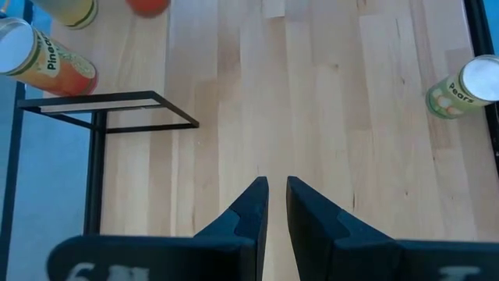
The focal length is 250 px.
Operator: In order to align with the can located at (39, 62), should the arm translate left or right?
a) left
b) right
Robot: a
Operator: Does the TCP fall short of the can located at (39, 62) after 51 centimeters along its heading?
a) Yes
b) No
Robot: b
